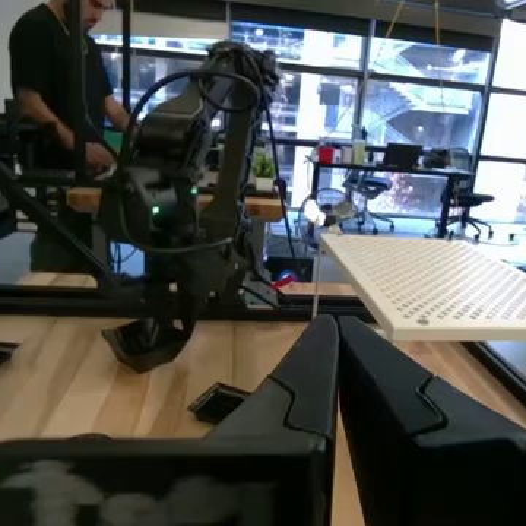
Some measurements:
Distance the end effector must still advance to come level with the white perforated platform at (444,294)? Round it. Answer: ~14 inches.
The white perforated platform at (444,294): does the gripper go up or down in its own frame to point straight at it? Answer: Down.
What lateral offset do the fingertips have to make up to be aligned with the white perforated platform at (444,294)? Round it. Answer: Right 5 inches.
